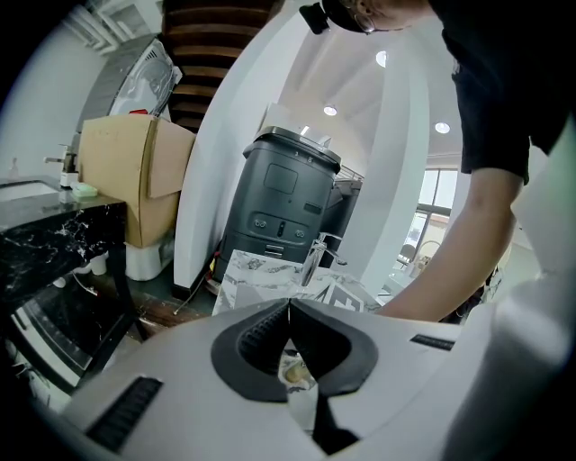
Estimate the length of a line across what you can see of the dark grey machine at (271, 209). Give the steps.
True size ≈ 52.5 cm
Opposite edges: (233, 200), (323, 222)
Size in pixels = sqrt((323 - 233)^2 + (222 - 200)^2) = 93 px
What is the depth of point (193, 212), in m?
0.536
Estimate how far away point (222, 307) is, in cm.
18.3
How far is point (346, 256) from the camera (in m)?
0.686
